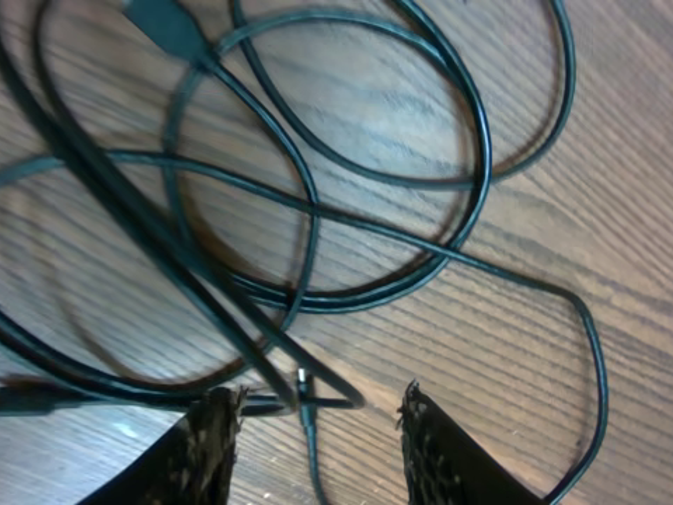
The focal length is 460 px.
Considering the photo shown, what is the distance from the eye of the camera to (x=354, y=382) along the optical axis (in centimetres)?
22.7

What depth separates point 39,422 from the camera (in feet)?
0.672

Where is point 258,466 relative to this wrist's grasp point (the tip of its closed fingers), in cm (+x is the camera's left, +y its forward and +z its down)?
(3.7, 13.6, 7.5)

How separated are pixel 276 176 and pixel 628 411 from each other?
0.240 meters

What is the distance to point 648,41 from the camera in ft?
0.675

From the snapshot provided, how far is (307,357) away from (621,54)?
19.8 centimetres

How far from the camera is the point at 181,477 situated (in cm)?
6.3

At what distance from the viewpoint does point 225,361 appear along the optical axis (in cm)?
21.2

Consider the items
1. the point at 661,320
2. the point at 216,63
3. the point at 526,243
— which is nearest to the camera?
the point at 216,63

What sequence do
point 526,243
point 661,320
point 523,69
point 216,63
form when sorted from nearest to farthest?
point 216,63, point 523,69, point 526,243, point 661,320

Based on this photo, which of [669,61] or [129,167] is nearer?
[129,167]

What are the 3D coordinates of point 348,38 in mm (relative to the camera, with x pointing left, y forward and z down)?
(-5, 184, -86)

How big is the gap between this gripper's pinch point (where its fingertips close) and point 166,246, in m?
0.123

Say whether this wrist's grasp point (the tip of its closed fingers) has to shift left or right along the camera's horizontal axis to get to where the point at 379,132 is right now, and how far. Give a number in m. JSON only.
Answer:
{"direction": "right", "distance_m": 0.022}

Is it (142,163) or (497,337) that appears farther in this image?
(497,337)

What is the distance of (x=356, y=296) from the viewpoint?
213 mm

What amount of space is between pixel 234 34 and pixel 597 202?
18.3 cm

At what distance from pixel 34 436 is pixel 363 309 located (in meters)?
0.164

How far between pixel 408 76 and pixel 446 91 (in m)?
0.018

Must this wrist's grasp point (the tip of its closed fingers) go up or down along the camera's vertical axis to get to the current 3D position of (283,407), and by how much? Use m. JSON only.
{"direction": "down", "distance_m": 0.042}

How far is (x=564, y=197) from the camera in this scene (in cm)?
21.9

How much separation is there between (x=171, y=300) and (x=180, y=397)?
0.159ft

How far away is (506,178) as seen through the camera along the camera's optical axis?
0.695 feet

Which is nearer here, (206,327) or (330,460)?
(206,327)

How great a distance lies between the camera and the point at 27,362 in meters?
0.194

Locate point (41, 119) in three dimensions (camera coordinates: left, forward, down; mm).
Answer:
(114, 171, -51)

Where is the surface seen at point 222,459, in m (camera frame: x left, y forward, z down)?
(0.021, 0.084, 0.039)
